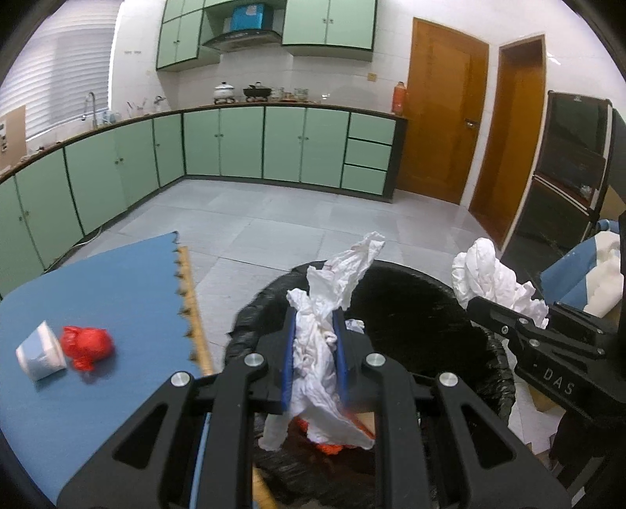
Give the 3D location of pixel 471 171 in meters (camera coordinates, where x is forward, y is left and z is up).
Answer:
(2.165, -1.755, 0.955)

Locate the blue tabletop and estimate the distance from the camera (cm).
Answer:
[117, 281], 28.2 cm

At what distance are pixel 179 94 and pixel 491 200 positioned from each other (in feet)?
12.66

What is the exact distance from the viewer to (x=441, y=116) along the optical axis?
193.6cm

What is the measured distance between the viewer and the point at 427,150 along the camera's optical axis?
2.17 metres

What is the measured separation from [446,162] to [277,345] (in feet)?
9.06

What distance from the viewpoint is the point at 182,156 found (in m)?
2.10

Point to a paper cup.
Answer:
(41, 350)

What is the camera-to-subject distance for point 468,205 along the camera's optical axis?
229.5 centimetres

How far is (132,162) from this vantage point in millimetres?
1445

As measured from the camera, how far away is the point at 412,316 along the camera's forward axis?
1.162ft

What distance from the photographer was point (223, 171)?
2.17 meters

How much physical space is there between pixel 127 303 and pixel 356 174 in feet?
6.45

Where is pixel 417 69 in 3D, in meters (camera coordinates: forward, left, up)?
(1.703, -1.031, 1.881)

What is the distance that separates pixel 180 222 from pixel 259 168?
944mm

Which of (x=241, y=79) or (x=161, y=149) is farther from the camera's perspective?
(x=241, y=79)

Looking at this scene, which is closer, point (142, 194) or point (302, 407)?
point (302, 407)

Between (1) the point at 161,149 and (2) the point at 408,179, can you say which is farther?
(2) the point at 408,179

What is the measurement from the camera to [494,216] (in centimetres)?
187.9

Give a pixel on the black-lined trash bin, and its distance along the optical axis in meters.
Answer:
[430,313], 0.335 meters
